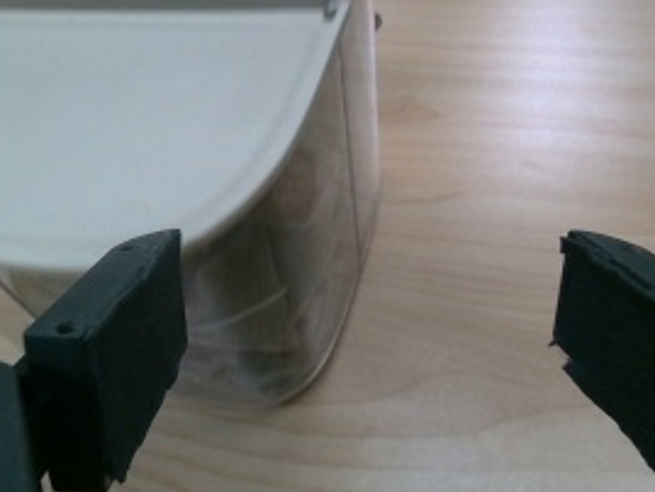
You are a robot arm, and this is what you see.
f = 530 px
Q: Which is closer to the camera if you compare the cream hinged lid at column 74, row 120 and the point at column 558, row 376?
a: the cream hinged lid at column 74, row 120
b: the point at column 558, row 376
A: a: the cream hinged lid at column 74, row 120
Q: Camera-to-point at column 434, row 93 range?
a: 31.3 centimeters
b: 22.1 centimeters
A: a: 31.3 centimeters
Q: I'd like to know the distance between the point at column 558, row 376 and the cream hinged lid at column 74, row 120.
a: 11.9 centimeters
b: 18.2 centimeters
A: b: 18.2 centimeters
